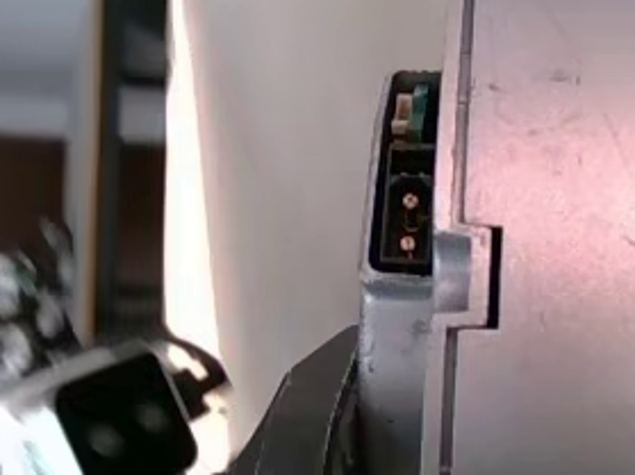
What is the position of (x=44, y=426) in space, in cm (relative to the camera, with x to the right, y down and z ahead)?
(-7.0, 4.9, 24.2)

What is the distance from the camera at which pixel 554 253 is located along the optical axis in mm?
71

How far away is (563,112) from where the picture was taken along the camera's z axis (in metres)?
0.076

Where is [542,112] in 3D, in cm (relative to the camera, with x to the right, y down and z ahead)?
(2.0, -1.1, 7.6)

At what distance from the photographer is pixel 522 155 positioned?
0.243 feet

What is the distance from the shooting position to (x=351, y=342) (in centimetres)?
9.3

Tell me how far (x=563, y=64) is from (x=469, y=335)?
2.7 cm

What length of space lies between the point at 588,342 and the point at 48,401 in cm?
20.1

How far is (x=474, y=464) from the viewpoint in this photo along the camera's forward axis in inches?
2.73

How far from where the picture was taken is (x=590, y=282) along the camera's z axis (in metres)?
0.069

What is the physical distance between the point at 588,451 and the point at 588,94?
31mm

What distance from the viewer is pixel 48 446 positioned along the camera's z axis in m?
0.241

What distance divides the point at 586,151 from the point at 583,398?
0.82 inches

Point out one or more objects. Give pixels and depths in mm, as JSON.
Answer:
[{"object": "motor housing", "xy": [606, 360], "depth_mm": 68}]

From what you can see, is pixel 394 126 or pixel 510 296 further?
pixel 394 126

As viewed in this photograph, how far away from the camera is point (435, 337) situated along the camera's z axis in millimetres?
71
